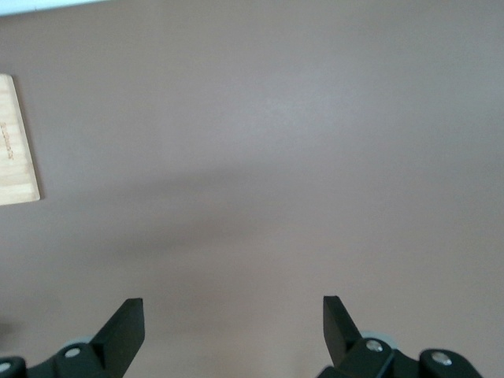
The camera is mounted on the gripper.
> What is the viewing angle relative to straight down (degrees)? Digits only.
9
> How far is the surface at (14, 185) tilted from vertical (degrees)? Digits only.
88
